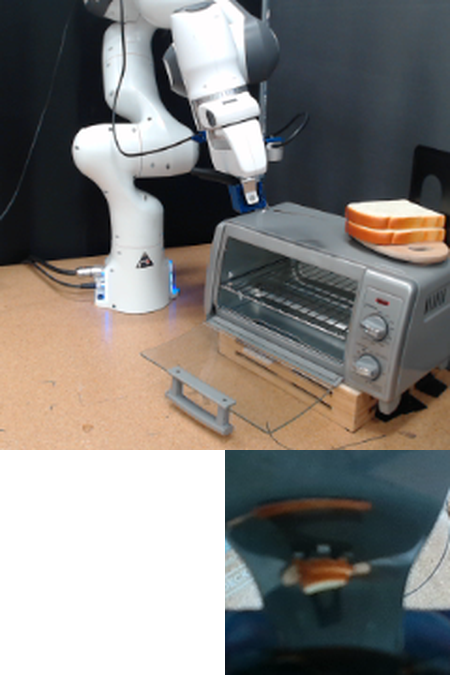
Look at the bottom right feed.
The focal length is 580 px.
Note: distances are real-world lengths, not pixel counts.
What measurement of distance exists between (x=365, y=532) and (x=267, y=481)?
0.058ft

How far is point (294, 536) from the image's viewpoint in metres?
0.09

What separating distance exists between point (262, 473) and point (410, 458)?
24 mm

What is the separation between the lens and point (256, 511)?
0.306 feet

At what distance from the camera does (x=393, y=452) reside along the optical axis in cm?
9.4

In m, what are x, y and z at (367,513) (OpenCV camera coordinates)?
(0.005, -0.008, 0.094)

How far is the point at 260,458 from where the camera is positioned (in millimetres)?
93

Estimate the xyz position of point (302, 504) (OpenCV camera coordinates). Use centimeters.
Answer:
(-0.6, -0.9, 9.3)

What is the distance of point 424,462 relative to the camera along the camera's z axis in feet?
0.31

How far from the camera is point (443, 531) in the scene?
427 millimetres

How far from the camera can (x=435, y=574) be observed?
425 mm

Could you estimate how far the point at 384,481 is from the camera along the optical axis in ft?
0.31

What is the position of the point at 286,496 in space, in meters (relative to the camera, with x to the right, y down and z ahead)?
(-0.008, -0.011, 0.093)

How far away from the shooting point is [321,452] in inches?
3.66

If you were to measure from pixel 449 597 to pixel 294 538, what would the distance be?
34.5 centimetres
